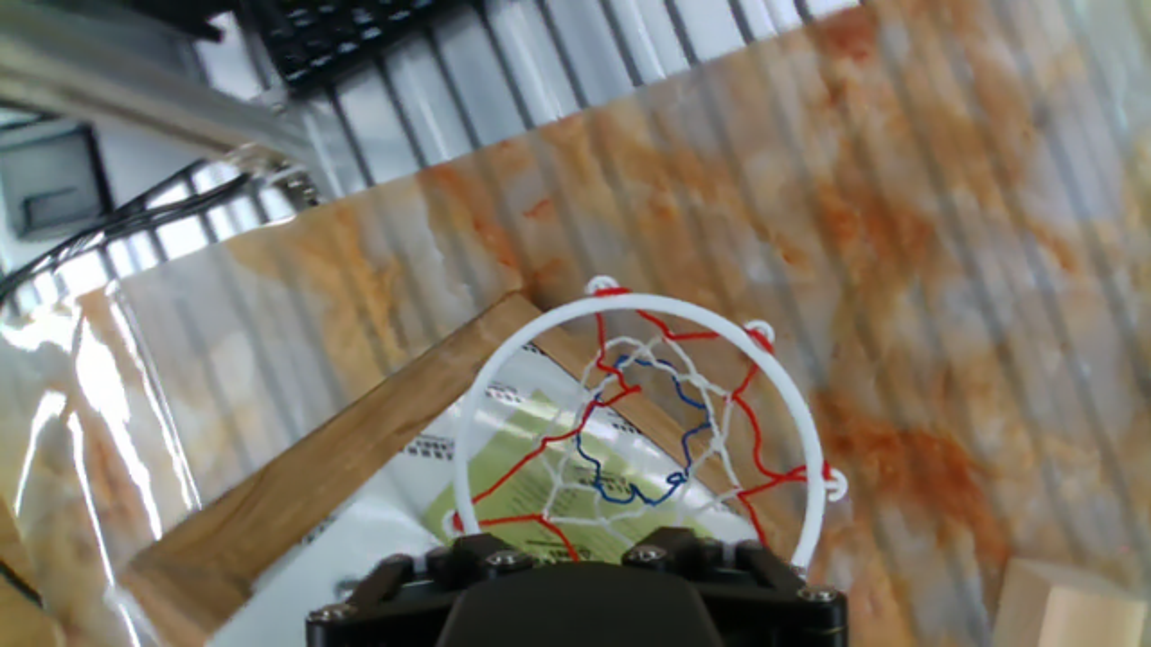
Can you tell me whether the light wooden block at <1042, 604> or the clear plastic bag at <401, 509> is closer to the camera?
Closer: the clear plastic bag

